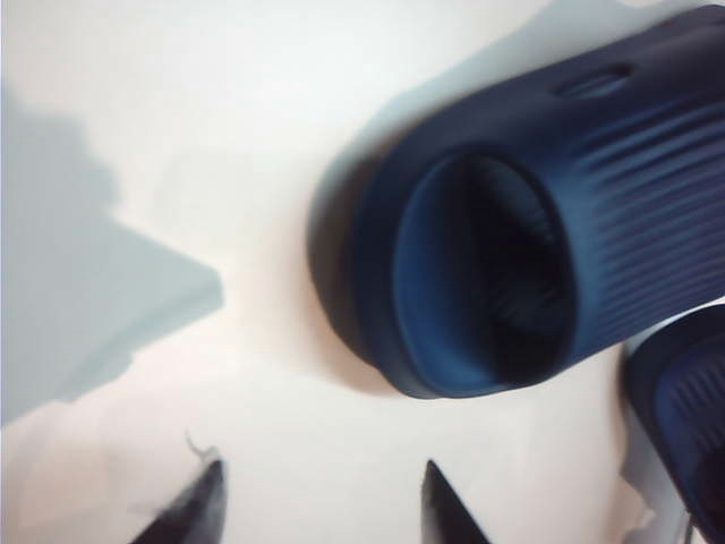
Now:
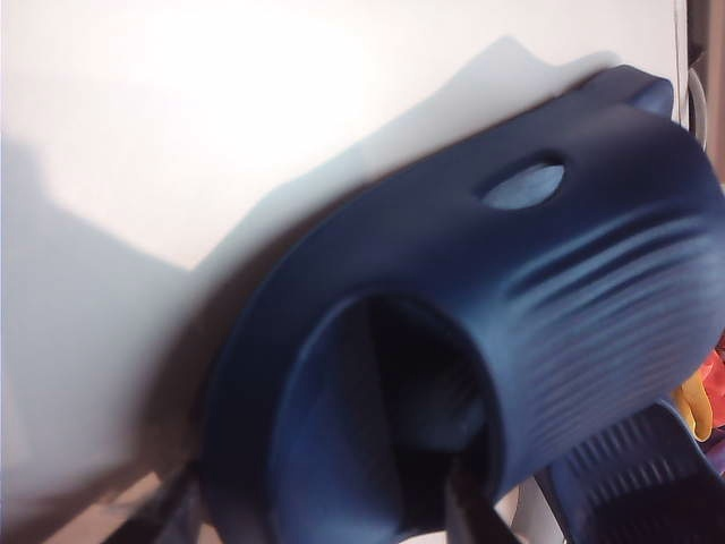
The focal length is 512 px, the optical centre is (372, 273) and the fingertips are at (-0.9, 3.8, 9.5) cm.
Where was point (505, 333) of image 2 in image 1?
[572, 182]
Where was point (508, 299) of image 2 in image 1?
[574, 157]
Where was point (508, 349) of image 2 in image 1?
[574, 194]
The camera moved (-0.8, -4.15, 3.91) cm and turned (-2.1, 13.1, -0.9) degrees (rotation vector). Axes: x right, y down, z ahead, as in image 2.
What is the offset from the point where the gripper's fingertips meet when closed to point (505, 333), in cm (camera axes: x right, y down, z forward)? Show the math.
In image 1: (572, 182)
Lens distortion: small
Without the rotation = (572, 182) rotated by (2.1, -13.1, 0.9) degrees = (448, 171)
Parallax in y = 171 − 333 = -162 px
Pixels from centre = 171 − 273 = -102 px
Depth = (focal length × move down − pixels from centre × move ahead) ÷ parallax = (512 × (-4.15) − (-102) × 3.91) ÷ (-162) = (-2124.8 − (-398.82)) ÷ (-162) = -1725.98 ÷ (-162) = 10.7 cm
Right of the camera = (x − centre x) × depth ÷ focal length = (505 − 372) × 10.7 ÷ 512 = 2.8 cm
Down from the camera = (y − centre y) × depth ÷ focal length = (333 − 273) × 10.7 ÷ 512 = 1.3 cm
From the fingertips = (right, down, depth) − fingertips = (2.8, 1.3, 10.7) − (-0.9, 3.8, 9.5) = (3.7, -2.5, 1.2) cm
Would the fingertips close on that exact spot? no
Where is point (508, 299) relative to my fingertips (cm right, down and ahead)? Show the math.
In image 1: (574, 157)
Lens distortion: small
Without the rotation = (574, 157) rotated by (2.1, -13.1, 0.9) degrees = (451, 147)
Parallax in y = 147 − 299 = -152 px
Pixels from centre = 147 − 273 = -126 px
Depth = (focal length × move down − pixels from centre × move ahead) ÷ parallax = (512 × (-4.15) − (-126) × 3.91) ÷ (-152) = (-2124.8 − (-492.66)) ÷ (-152) = -1632.14 ÷ (-152) = 10.7 cm
Right of the camera = (x − centre x) × depth ÷ focal length = (508 − 372) × 10.7 ÷ 512 = 2.8 cm
Down from the camera = (y − centre y) × depth ÷ focal length = (299 − 273) × 10.7 ÷ 512 = 0.5 cm
From the fingertips = (right, down, depth) − fingertips = (2.8, 0.5, 10.7) − (-0.9, 3.8, 9.5) = (3.7, -3.3, 1.2) cm
Would the fingertips close on that exact spot? no
